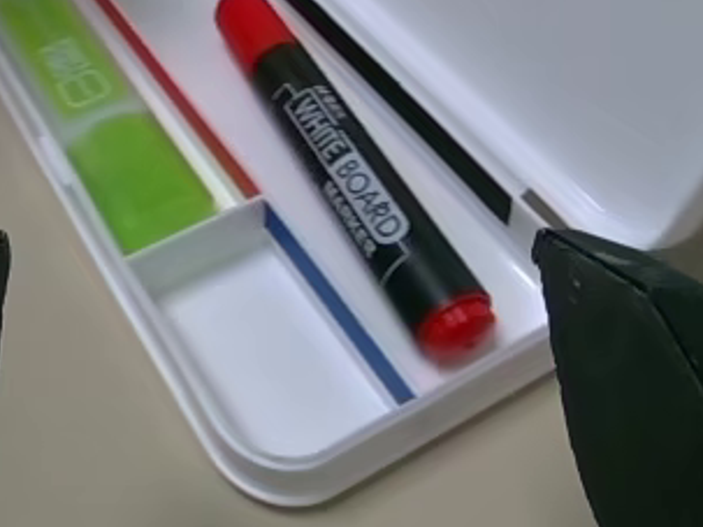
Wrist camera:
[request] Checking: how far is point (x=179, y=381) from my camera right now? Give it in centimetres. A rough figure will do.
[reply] Depth: 19 centimetres.
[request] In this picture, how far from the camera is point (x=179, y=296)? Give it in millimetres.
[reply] That's 199 millimetres.
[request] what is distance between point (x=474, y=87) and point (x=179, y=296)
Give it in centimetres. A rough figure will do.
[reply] About 9 centimetres, straight-line.
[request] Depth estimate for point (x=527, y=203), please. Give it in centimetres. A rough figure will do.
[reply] About 21 centimetres from the camera.
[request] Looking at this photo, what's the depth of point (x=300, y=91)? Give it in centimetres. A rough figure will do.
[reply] 22 centimetres.
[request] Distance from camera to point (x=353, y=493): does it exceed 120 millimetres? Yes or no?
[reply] yes
